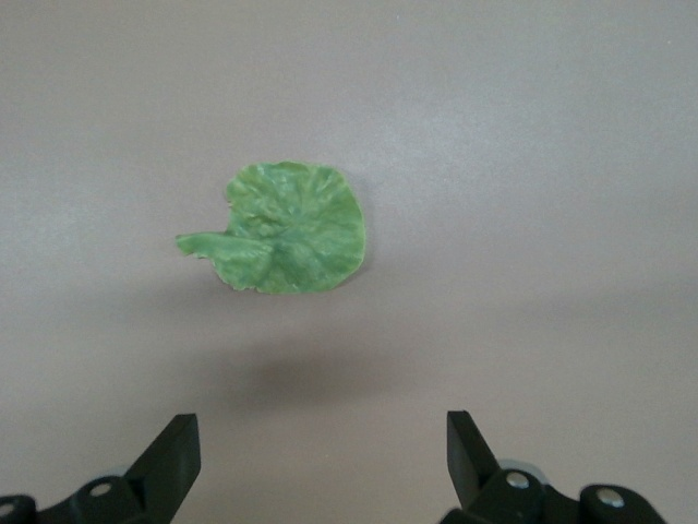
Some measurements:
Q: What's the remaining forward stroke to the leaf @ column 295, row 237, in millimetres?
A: 175 mm.
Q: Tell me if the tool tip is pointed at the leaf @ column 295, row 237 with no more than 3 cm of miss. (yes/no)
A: No.
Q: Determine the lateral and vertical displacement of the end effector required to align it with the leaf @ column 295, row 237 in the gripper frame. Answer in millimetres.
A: 32 mm to the left / 60 mm up.
